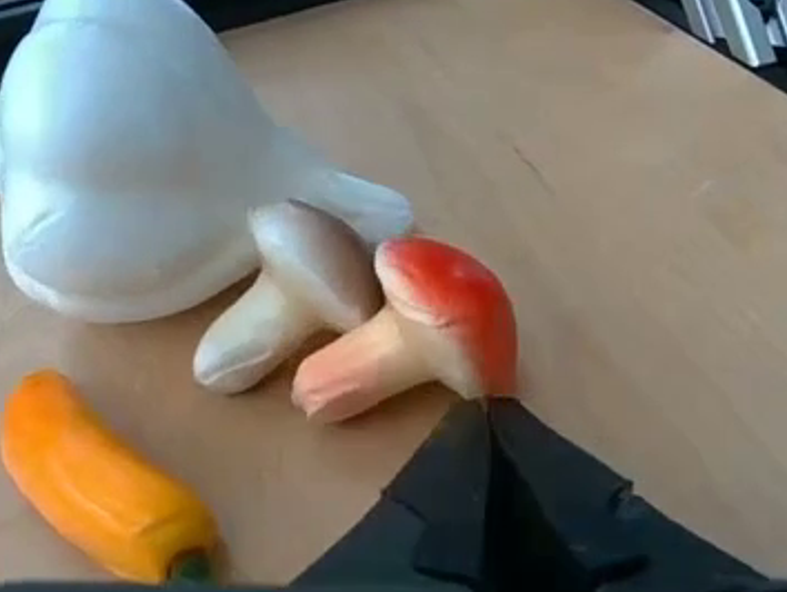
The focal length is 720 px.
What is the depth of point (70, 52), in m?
0.110
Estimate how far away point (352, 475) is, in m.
0.109
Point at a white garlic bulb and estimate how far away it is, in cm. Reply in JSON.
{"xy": [125, 176], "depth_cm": 11.3}
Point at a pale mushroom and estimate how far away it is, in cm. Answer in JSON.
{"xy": [276, 297], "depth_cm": 11.5}
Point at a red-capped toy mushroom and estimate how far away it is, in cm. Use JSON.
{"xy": [412, 337], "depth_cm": 10.3}
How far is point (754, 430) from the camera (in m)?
0.107
